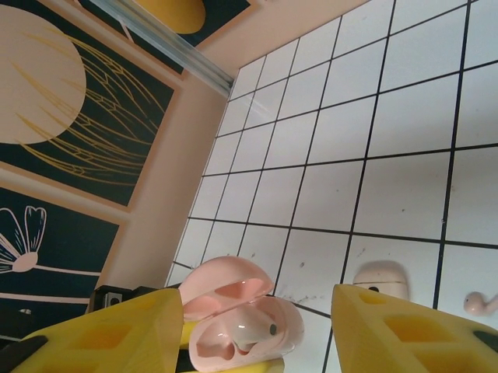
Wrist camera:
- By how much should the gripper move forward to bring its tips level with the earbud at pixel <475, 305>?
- Approximately 0.118 m
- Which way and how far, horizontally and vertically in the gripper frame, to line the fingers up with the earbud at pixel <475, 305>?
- 0.188 m right and 0.129 m down
